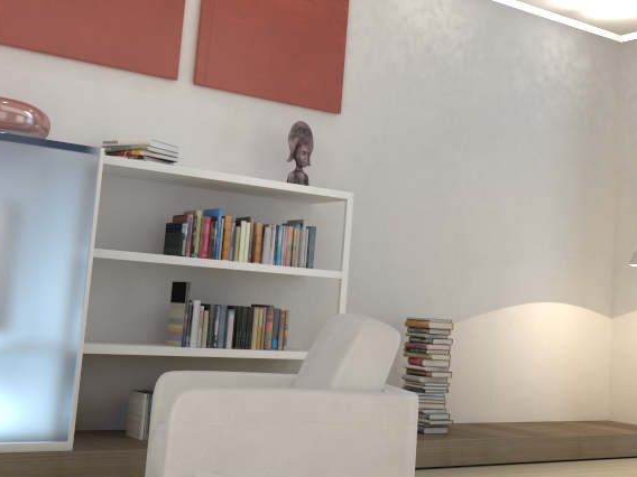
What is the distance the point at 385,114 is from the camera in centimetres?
652

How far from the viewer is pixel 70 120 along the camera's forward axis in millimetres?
5412

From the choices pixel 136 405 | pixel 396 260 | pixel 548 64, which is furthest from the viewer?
pixel 548 64

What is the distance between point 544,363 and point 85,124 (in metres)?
3.74

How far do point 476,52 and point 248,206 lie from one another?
2156mm

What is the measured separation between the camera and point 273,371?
6.04 meters

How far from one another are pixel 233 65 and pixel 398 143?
4.25ft

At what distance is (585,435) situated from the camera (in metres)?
6.48

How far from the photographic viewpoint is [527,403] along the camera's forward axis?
7.15 metres

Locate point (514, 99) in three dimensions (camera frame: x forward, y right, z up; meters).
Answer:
(7.16, 1.43, 1.02)

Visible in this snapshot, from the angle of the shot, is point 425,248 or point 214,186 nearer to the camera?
point 214,186

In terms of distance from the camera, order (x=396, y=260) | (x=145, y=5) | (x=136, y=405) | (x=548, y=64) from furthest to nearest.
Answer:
(x=548, y=64) > (x=396, y=260) > (x=145, y=5) > (x=136, y=405)

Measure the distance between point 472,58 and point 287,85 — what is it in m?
1.58

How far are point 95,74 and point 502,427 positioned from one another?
348 cm

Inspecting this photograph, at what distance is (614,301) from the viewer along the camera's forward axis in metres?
7.64

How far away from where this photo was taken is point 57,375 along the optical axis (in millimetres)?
4669

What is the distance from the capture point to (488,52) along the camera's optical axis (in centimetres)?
703

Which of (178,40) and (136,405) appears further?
(178,40)

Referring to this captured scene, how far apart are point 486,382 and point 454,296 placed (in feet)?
2.19

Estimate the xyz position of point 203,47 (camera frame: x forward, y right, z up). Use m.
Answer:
(5.79, -0.66, 1.11)

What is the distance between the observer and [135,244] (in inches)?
220

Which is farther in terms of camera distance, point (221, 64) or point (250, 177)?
point (221, 64)

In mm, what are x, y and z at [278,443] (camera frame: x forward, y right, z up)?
(3527, -134, -711)
